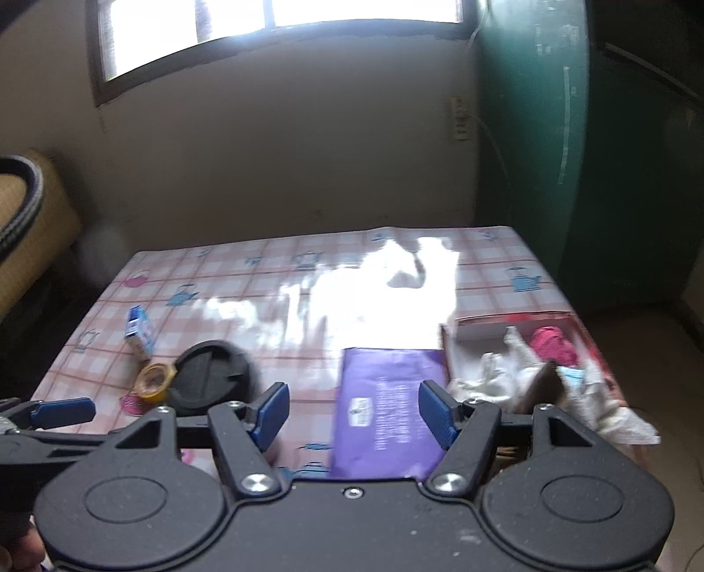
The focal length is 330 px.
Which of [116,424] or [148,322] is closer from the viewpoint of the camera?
[116,424]

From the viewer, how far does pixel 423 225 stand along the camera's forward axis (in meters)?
1.31

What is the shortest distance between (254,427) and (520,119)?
3.372 feet

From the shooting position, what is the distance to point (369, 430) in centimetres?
24.4

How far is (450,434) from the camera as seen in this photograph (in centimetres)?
9.2

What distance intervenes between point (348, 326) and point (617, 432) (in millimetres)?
365

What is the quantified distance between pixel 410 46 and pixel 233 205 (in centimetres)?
89.3

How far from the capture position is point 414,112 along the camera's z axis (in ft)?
3.29

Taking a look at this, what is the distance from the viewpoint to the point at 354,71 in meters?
0.90

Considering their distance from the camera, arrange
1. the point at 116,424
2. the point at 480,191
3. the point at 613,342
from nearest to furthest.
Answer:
the point at 116,424 → the point at 613,342 → the point at 480,191

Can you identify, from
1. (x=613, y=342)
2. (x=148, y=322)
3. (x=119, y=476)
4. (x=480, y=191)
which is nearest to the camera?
(x=119, y=476)

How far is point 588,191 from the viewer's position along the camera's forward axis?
1.962 ft

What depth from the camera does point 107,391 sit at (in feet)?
1.23

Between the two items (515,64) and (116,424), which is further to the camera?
(515,64)

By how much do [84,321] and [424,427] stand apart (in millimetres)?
666

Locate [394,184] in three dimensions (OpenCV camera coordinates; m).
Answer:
(0.155, -0.476, 1.182)

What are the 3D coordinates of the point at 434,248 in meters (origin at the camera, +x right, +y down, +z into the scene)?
(0.148, -0.113, 0.590)

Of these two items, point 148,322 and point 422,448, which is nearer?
point 422,448

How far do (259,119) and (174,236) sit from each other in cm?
60.1

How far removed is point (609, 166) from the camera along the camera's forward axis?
551mm

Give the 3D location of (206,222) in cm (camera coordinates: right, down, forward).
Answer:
(-59.8, -35.0, 119.3)

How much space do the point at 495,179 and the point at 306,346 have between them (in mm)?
964

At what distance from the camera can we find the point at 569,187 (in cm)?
62.8
